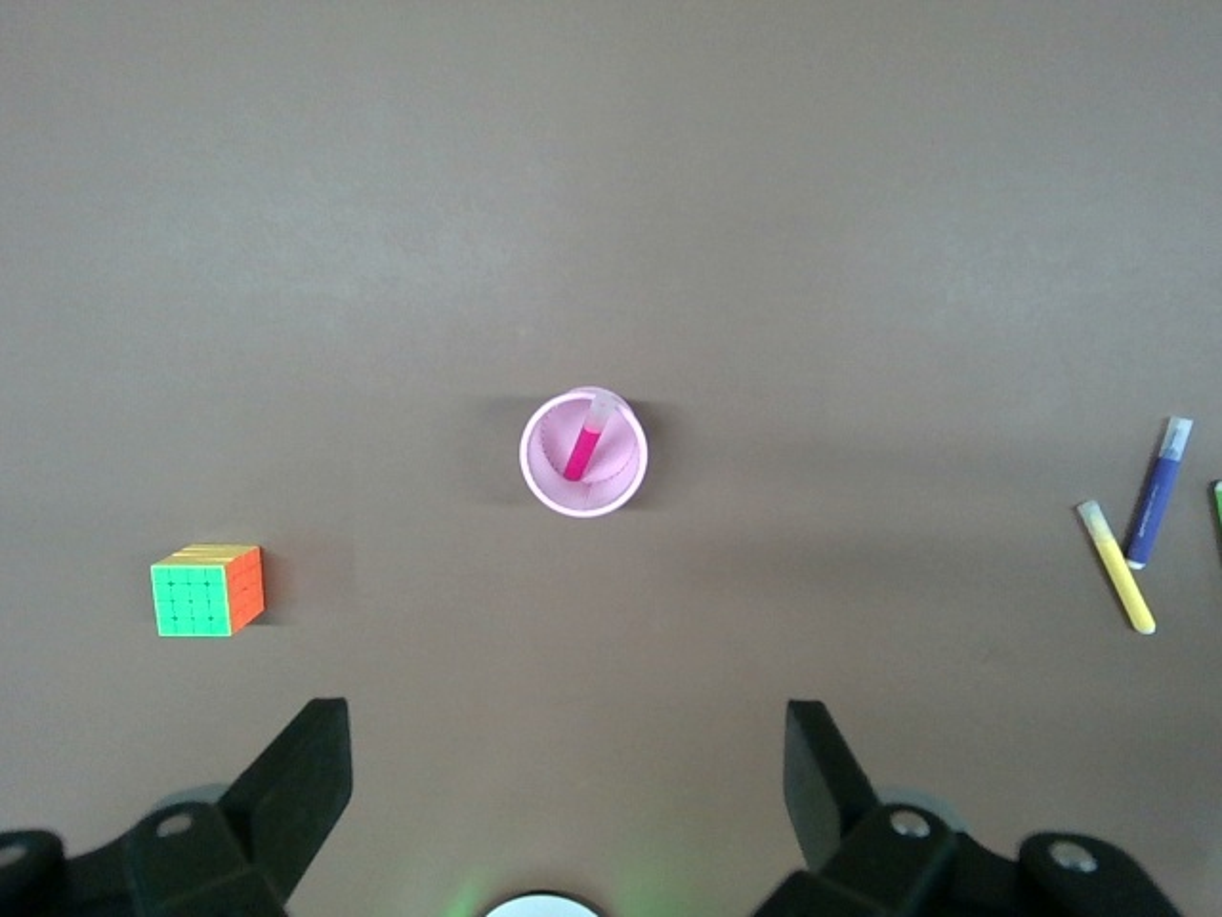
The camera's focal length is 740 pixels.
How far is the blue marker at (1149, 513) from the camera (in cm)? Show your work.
Real span ≈ 13.1 cm
Endpoints: (1132, 568), (1181, 419)
Span in pixels = √((1181 - 1132)² + (568 - 419)²) = 157 px
Distance = focal length × real span / span in pixels = 740 × 13.1 / 157 = 61.7 cm
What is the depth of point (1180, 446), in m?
0.61
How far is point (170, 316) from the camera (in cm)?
60.7
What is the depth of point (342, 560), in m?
0.64
